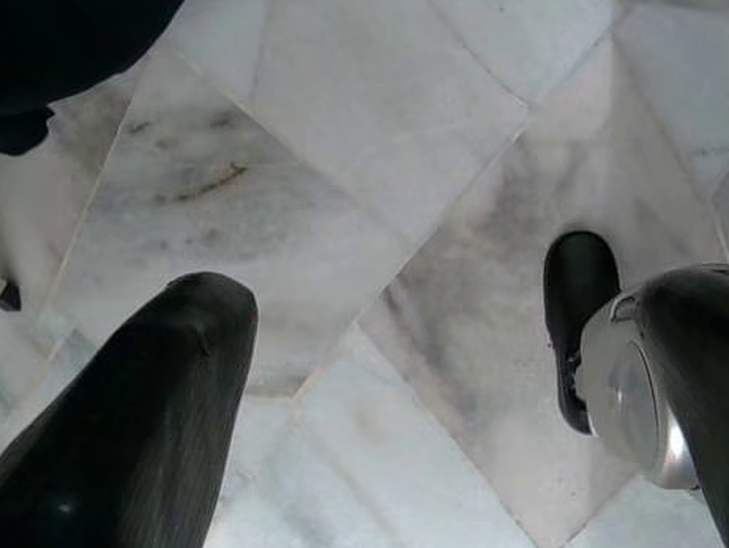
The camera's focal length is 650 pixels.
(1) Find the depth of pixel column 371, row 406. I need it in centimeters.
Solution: 66.3 centimeters
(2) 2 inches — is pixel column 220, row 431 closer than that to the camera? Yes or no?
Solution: no
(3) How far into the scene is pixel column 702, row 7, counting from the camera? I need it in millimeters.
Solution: 547 millimeters
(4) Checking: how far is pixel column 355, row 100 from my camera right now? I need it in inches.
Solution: 24.8 inches
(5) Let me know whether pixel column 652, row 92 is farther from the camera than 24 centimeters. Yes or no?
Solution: yes
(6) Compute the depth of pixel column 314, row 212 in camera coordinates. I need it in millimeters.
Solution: 653 millimeters
